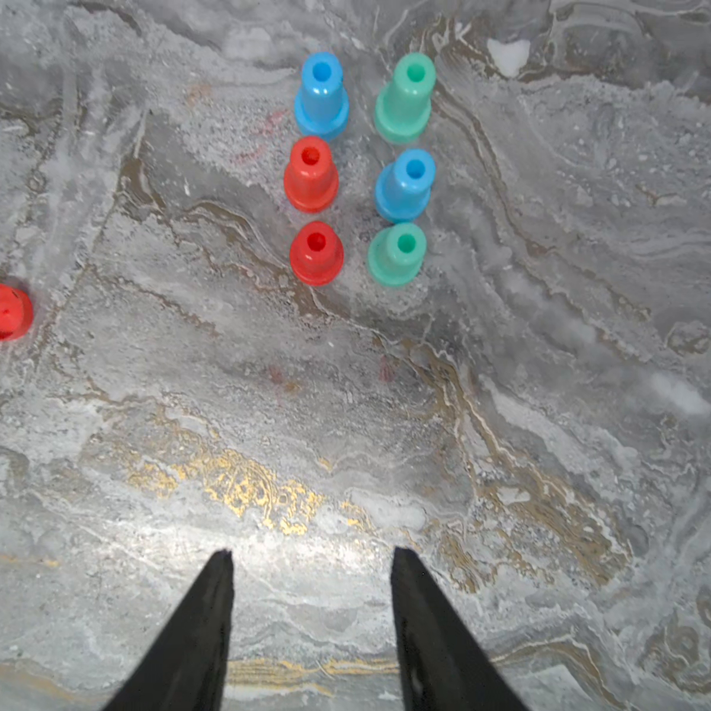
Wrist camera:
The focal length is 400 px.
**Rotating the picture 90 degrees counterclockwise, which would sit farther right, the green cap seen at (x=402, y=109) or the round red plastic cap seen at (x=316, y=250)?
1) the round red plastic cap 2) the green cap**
1

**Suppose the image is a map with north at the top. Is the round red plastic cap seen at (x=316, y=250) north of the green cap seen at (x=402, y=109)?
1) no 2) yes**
1

